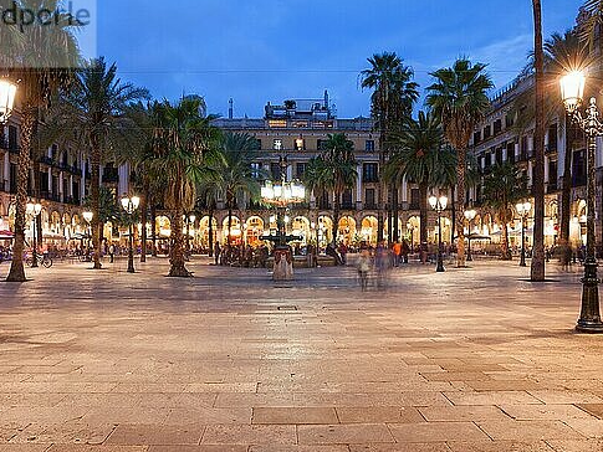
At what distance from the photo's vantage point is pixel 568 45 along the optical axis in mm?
33128

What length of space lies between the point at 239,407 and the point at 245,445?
3.52 ft

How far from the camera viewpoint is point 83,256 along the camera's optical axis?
166 ft

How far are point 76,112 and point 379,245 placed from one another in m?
20.0

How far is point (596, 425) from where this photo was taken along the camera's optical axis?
5663 mm

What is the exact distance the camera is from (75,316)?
13.3 meters

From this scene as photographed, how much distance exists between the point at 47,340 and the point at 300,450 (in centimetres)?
618

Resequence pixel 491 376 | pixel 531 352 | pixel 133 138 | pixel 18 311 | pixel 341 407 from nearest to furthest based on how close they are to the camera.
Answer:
1. pixel 341 407
2. pixel 491 376
3. pixel 531 352
4. pixel 18 311
5. pixel 133 138

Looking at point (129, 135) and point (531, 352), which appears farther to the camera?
point (129, 135)

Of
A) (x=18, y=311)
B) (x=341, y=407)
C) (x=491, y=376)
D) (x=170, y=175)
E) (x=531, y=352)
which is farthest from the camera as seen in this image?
(x=170, y=175)

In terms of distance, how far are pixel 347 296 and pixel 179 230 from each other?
1143cm

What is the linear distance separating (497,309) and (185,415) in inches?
399

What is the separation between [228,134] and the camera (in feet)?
178

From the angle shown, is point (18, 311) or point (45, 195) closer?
point (18, 311)

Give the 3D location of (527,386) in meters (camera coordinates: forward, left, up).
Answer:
(7.00, -2.35, -1.67)

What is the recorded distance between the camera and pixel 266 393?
22.2 feet

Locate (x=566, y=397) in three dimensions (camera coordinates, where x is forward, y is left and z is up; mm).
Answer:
(6541, -2562, -1667)

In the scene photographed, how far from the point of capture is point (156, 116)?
1113 inches

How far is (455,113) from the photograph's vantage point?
3546 cm

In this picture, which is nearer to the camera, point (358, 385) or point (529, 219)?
point (358, 385)

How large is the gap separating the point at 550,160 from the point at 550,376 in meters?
54.5

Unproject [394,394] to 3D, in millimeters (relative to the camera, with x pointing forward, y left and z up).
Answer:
(6709, -931, -1686)

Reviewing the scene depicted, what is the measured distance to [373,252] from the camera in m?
22.0
